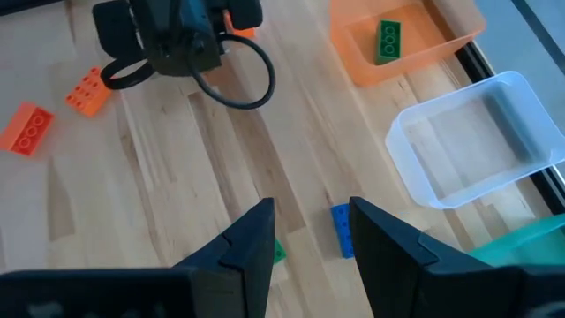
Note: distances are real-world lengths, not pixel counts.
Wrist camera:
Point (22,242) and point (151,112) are 21.8 centimetres apart.
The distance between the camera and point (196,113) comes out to 39.6 centimetres.
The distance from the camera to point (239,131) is 39.3 centimetres.
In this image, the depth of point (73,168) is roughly 36.8 centimetres.
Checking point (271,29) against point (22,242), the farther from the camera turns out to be point (271,29).
